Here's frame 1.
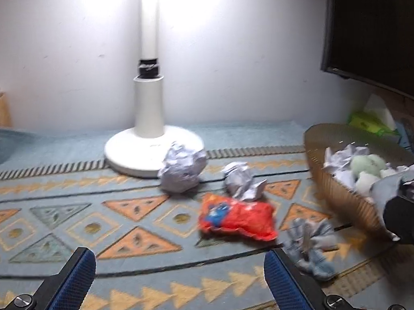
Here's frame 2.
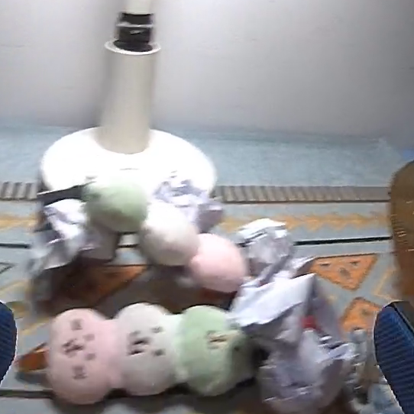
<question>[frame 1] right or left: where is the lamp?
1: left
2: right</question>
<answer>1</answer>
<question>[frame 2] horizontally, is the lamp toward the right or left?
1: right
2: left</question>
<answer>2</answer>
